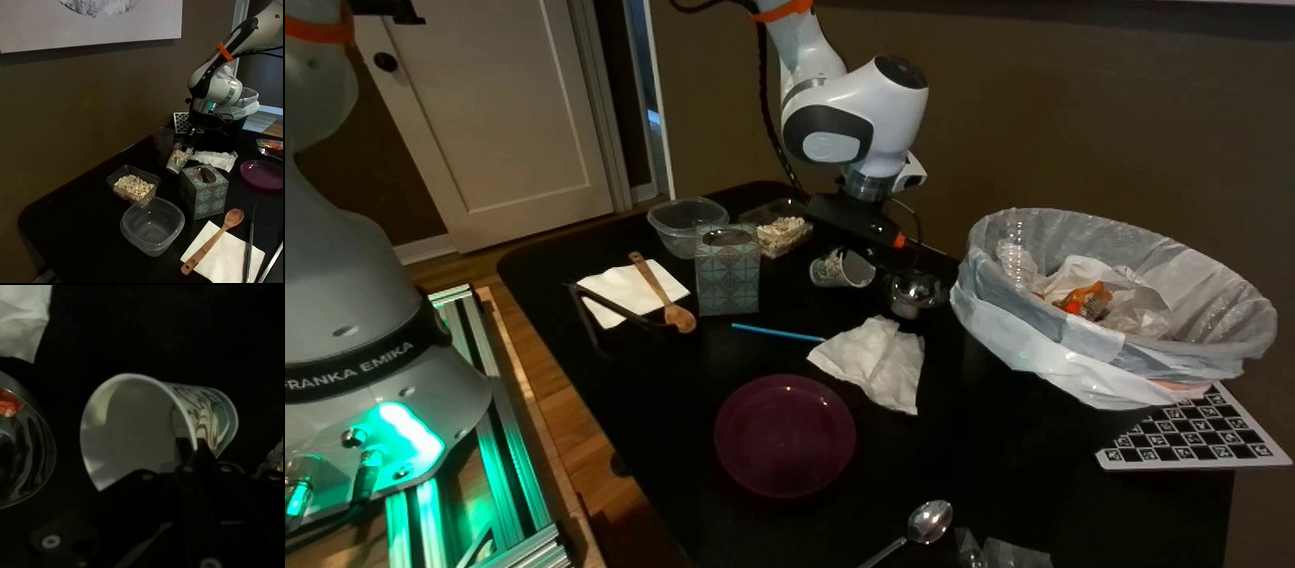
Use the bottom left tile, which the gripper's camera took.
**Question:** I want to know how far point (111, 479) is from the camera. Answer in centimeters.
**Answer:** Approximately 20.2 centimeters

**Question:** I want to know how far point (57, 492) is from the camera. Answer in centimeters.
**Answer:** Approximately 31.7 centimeters

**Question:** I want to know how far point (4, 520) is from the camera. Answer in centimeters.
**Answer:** Approximately 32.7 centimeters

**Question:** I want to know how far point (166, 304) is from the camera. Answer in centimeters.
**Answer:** Approximately 21.7 centimeters

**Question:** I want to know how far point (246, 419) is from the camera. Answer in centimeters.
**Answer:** Approximately 30.9 centimeters

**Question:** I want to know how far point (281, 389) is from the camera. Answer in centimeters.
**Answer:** Approximately 29.4 centimeters

